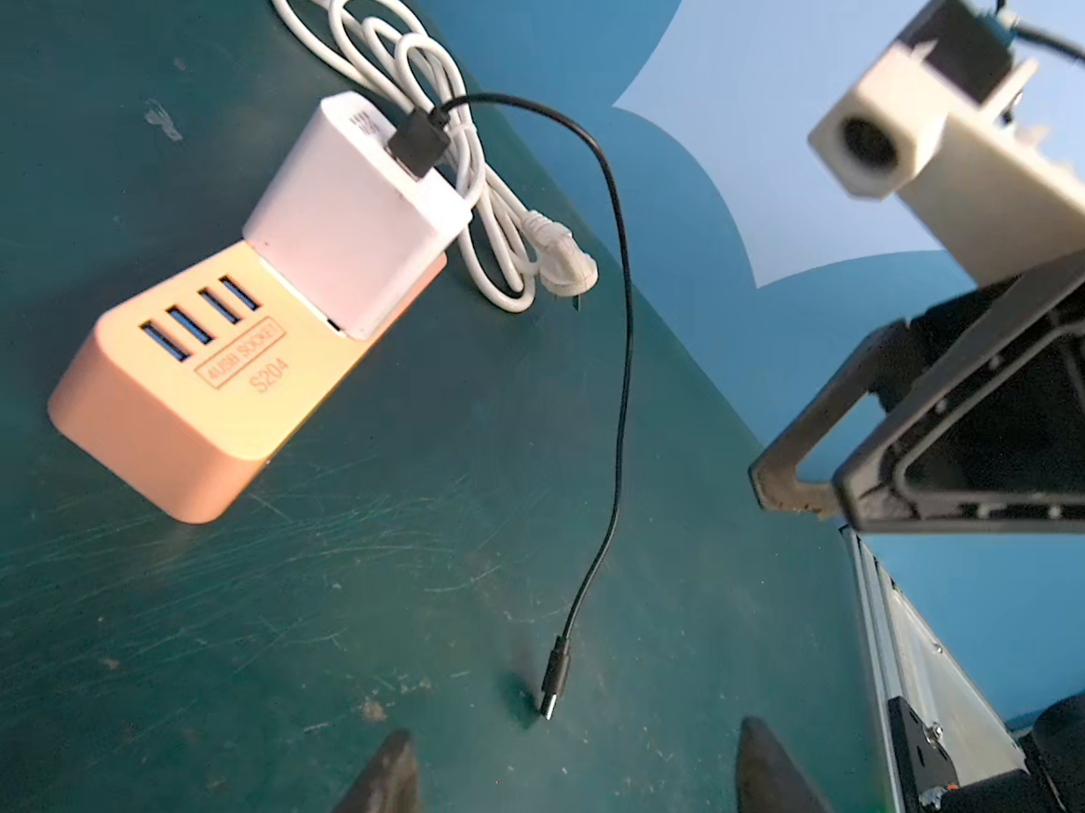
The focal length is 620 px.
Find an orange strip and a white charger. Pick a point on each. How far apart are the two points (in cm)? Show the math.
Orange strip: pixel (199, 393), depth ≈ 15.0 cm
White charger: pixel (353, 218), depth ≈ 18.3 cm
Gap across the image ≈ 5.3 cm
Depth gap = 18.3 - 15.0 = 3.3 cm
Distance = √(gap across the image² + depth gap²) = √(5.3² + 3.3²) = 6.2 cm
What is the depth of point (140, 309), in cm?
15.1
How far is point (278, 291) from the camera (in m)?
0.187
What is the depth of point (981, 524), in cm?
15.6
